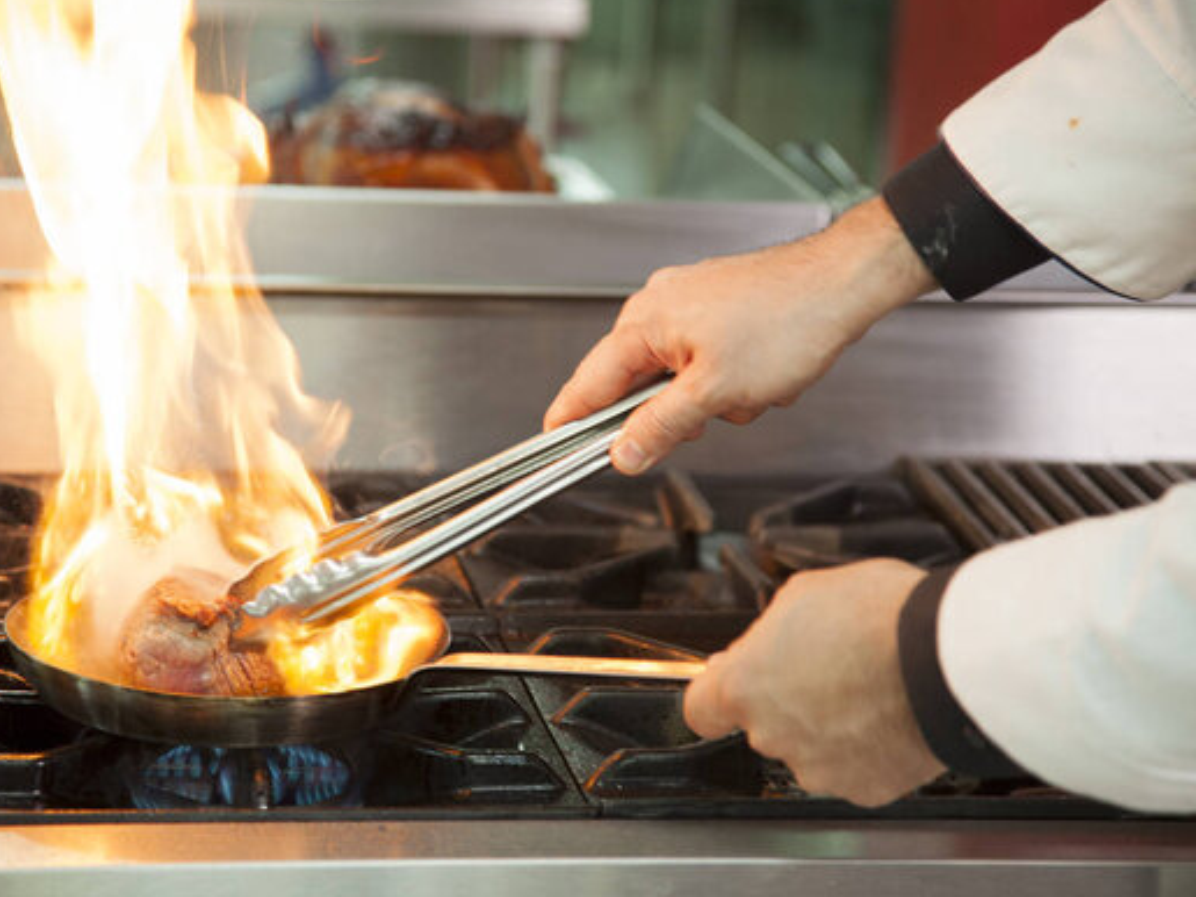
What's the distance to the roasted meat on tray in background @ column 405, row 142 from the camera position in centimetres? Round it. 244 cm.
